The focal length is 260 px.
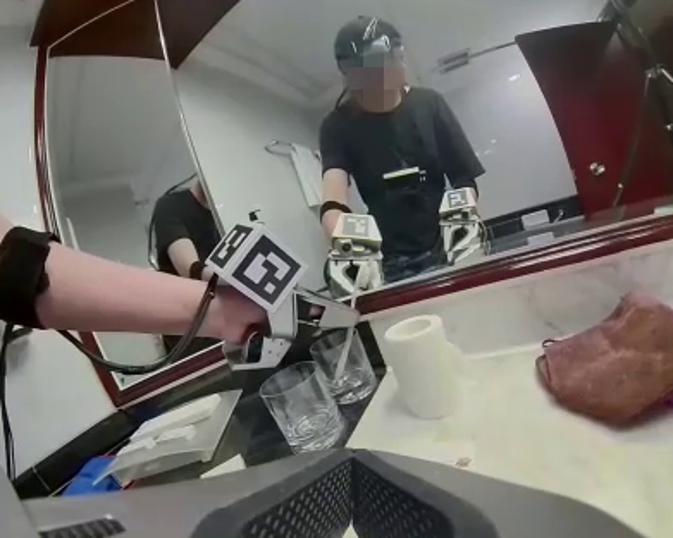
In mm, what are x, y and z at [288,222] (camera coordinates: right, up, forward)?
(-223, 218, 1211)

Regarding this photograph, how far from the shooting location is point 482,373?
0.285 metres

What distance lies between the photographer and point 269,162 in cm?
123.5

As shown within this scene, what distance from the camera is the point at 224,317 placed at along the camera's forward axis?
0.864 feet

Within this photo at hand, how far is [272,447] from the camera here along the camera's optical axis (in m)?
0.296

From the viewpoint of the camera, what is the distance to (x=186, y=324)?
9.31 inches

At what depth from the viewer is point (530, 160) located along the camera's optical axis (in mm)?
1847

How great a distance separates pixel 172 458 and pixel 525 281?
22.09 inches

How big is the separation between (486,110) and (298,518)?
2.663 m

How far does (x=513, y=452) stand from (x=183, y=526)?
0.242 m

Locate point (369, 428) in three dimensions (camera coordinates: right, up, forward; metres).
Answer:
(0.038, -0.190, 0.270)

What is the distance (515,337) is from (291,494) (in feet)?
1.164

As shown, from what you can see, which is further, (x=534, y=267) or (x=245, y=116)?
(x=245, y=116)

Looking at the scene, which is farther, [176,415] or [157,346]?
[157,346]

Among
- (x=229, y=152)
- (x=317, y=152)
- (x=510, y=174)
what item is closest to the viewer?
(x=229, y=152)

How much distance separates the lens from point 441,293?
335 mm

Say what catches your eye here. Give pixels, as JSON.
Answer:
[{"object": "clear glass cup", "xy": [348, 363]}]

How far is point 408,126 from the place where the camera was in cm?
74.5
